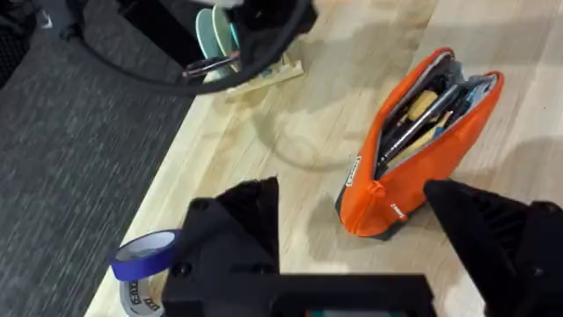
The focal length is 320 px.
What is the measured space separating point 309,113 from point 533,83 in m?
0.272

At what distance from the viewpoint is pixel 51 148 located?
78.74 inches

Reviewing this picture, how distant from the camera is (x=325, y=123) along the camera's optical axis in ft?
1.494

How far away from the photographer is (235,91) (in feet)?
1.681

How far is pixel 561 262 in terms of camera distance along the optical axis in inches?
3.87

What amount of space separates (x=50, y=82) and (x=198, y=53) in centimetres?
132.2

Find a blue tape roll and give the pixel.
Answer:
(145, 256)

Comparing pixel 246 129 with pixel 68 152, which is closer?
pixel 246 129

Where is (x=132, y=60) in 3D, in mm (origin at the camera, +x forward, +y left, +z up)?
(1945, 890, 615)

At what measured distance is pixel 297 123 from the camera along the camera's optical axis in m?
0.471

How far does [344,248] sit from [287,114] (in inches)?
8.24

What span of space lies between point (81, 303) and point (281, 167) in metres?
1.679

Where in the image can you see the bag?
(413, 150)

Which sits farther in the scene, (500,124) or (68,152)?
(68,152)

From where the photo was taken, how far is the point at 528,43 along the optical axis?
0.390 metres

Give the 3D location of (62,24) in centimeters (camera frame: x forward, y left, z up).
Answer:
(16.3, 11.1, 7.0)

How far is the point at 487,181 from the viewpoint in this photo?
367 mm

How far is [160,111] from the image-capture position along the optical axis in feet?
5.761
